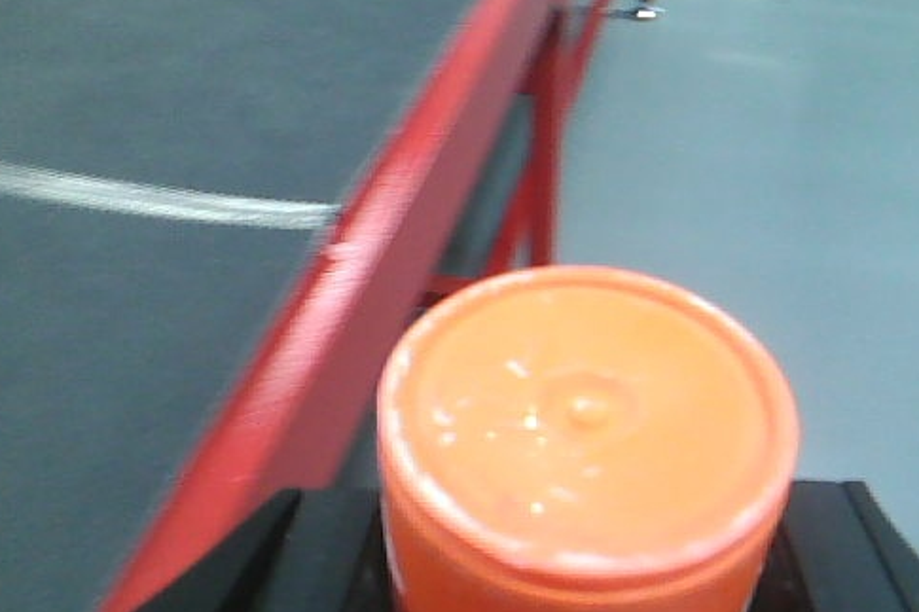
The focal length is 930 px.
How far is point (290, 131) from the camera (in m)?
0.671
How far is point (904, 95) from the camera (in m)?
2.306
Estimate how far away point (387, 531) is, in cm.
10.4
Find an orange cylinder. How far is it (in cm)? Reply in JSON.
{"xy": [588, 512], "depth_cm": 9.1}
